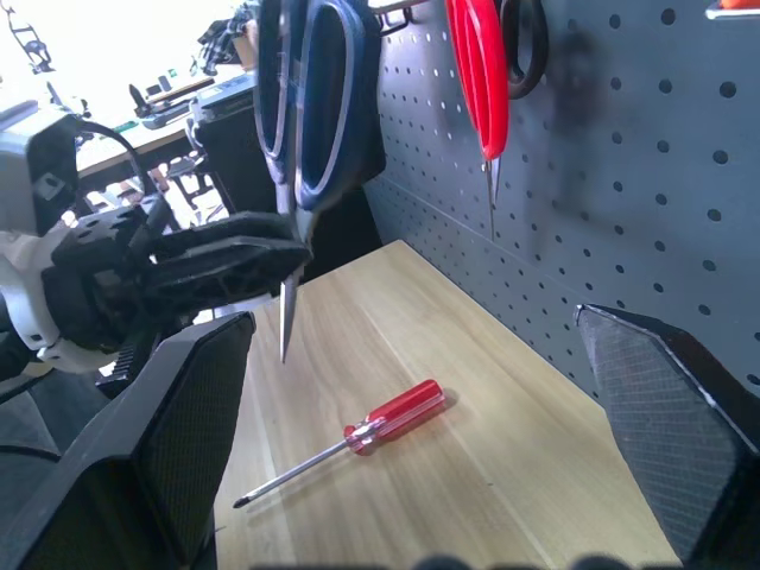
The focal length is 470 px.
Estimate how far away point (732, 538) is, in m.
0.06
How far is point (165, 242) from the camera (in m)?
0.22
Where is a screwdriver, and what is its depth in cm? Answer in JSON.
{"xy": [386, 422], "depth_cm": 36.5}
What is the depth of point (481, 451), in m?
0.34
